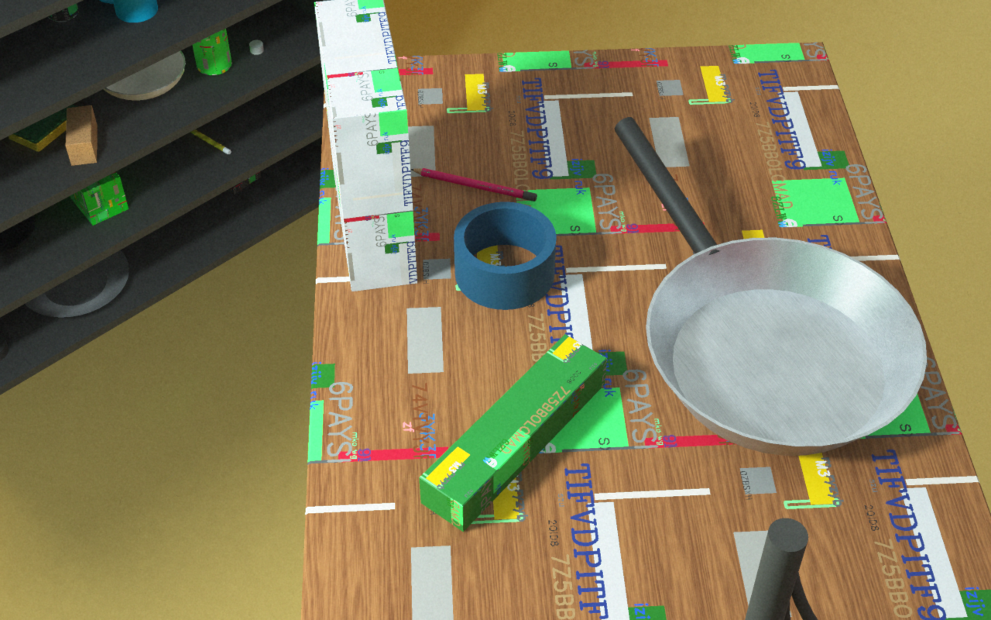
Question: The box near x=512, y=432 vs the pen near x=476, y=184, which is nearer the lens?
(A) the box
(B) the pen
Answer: (A)

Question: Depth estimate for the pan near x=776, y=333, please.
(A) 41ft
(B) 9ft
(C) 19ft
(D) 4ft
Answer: (D)

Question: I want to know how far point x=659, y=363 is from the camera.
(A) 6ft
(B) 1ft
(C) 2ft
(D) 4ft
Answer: (D)

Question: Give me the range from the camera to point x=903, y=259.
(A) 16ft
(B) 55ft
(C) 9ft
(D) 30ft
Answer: (C)

